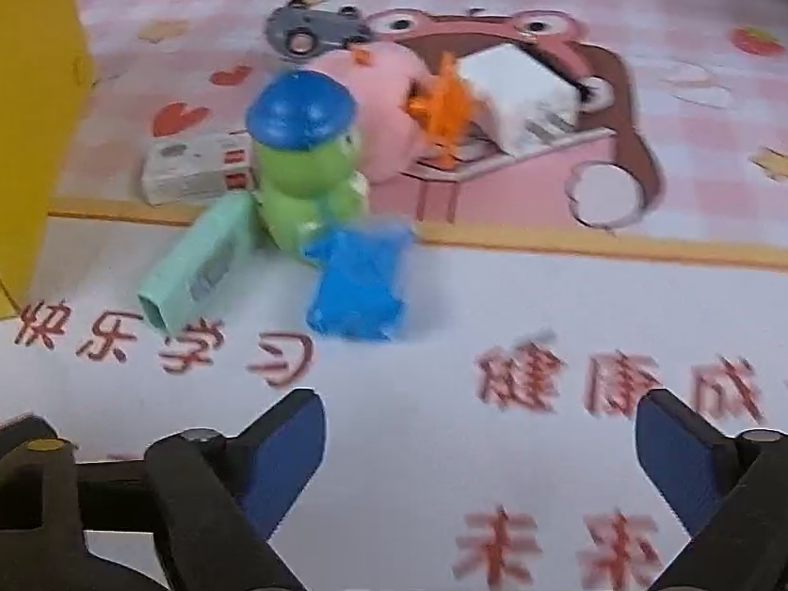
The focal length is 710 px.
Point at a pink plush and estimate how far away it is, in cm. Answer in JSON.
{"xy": [388, 127], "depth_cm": 29.4}
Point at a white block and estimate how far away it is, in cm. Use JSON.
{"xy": [524, 99], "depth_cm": 32.0}
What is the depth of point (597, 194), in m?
0.311
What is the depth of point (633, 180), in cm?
31.9
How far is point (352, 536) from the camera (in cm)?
19.6
